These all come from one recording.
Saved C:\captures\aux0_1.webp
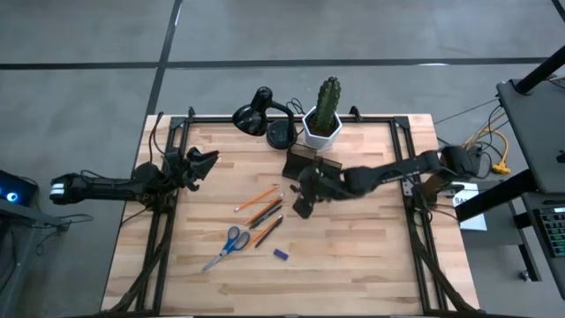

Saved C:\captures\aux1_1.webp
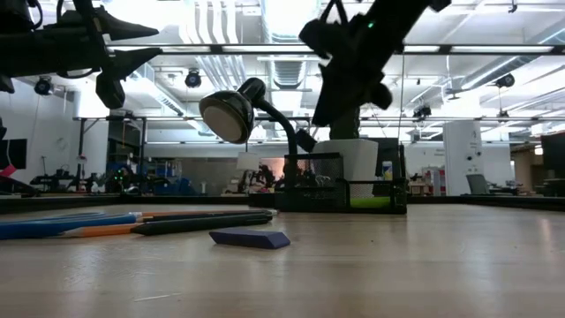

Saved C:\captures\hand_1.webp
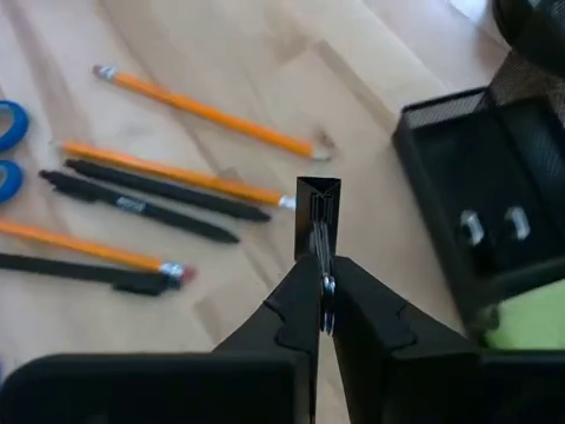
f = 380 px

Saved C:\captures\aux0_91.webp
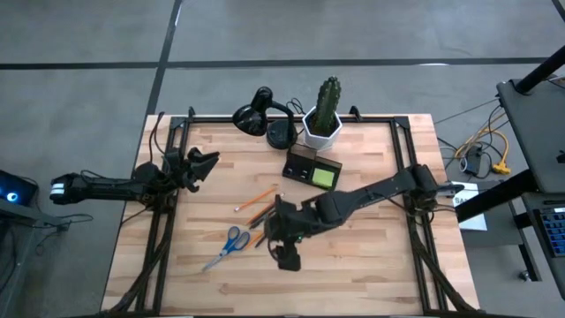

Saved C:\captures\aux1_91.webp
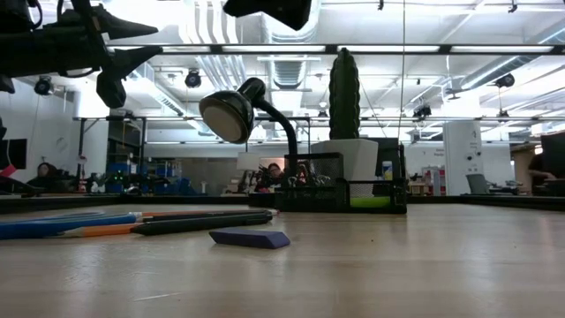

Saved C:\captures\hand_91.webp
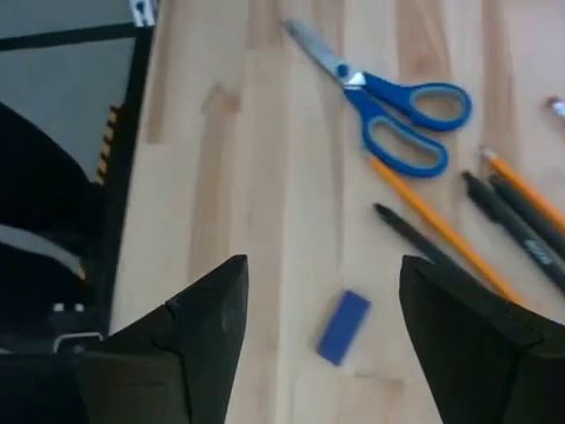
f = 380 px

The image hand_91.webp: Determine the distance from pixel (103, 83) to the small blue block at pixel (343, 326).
About 0.317 metres.
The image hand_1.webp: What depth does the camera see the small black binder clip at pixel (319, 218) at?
Close to 0.114 metres.
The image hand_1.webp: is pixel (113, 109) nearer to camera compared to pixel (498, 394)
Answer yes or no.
No
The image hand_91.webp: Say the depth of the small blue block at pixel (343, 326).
Approximately 0.269 metres.
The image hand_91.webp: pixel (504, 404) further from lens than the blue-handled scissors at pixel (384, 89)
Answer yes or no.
No
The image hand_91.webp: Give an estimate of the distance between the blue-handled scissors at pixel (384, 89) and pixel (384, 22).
roughly 0.072 metres
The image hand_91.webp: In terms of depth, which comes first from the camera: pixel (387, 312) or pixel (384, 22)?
The nearer one is pixel (387, 312).
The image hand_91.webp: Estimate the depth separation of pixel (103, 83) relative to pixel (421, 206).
Close to 0.101 metres.
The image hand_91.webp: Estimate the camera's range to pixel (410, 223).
Close to 0.279 metres.
